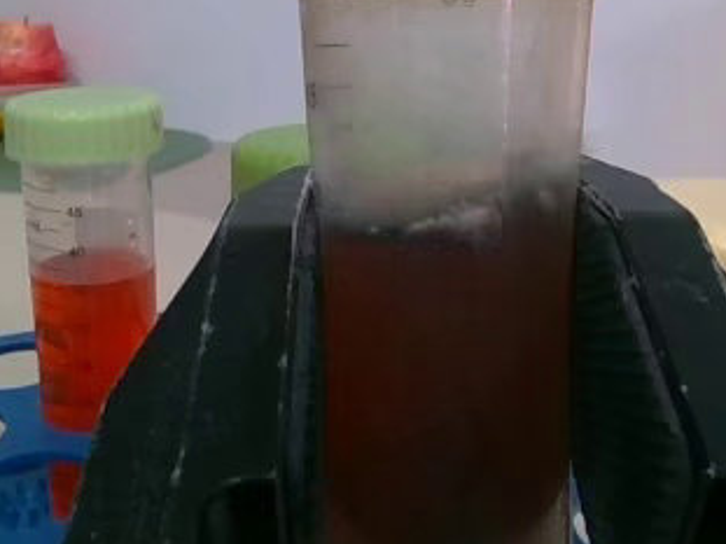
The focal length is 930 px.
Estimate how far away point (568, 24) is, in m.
0.077
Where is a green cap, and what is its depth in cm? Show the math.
Position in the image: (64, 124)
Endpoints: (5, 126), (162, 126)
Size in the image = 162 − 5 = 157 px
Physical size ≈ 3.3 cm
Distance from the camera = focal length × physical size / size in the image = 930 × 3.3 / 157 = 19.5 cm
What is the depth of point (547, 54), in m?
0.076
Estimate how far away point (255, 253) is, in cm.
7.4
